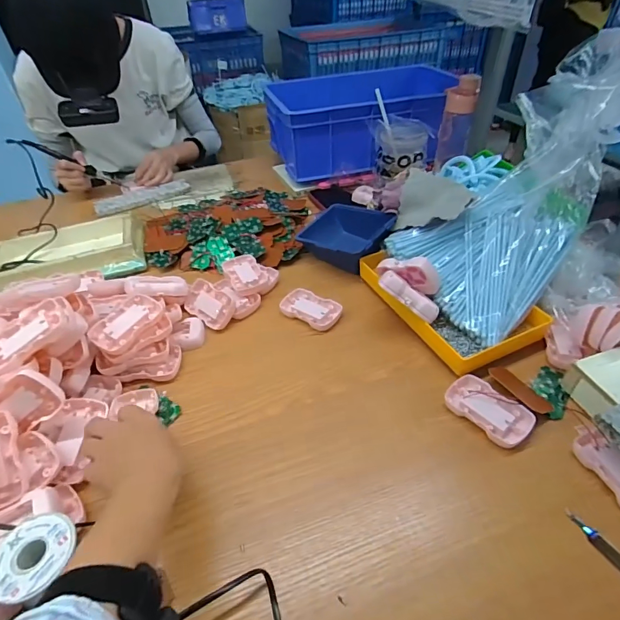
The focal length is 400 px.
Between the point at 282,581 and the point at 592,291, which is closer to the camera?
the point at 282,581

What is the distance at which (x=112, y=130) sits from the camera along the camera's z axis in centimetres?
99.0

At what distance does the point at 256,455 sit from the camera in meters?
0.422

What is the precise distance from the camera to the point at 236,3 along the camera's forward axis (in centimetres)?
205.4

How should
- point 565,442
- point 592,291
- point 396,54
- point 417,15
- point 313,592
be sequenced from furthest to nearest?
point 417,15, point 396,54, point 592,291, point 565,442, point 313,592

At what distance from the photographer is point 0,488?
14.65 inches

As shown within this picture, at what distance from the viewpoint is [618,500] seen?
14.55 inches

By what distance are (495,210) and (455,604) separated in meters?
0.468

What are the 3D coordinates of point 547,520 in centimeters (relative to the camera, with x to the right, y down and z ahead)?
(22.7, 20.2, 37.8)

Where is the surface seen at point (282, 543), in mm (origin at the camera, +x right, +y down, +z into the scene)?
(-26, 215, 364)

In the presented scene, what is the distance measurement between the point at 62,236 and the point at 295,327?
1.661ft

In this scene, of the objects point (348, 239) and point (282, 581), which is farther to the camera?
point (348, 239)

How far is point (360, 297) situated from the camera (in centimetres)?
61.3

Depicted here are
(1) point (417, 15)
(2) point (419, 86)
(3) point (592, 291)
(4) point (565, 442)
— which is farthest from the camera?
(1) point (417, 15)

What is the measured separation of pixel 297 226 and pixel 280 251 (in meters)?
0.088

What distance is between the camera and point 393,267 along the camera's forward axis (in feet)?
1.795

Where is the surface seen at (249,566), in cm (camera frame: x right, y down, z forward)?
(-5.4, 22.9, 35.3)

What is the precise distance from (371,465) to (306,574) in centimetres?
12.1

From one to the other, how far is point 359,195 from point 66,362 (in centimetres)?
59.2

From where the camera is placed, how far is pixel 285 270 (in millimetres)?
678

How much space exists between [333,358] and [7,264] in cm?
61.1

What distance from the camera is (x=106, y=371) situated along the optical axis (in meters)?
0.493

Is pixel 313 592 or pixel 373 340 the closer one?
pixel 313 592
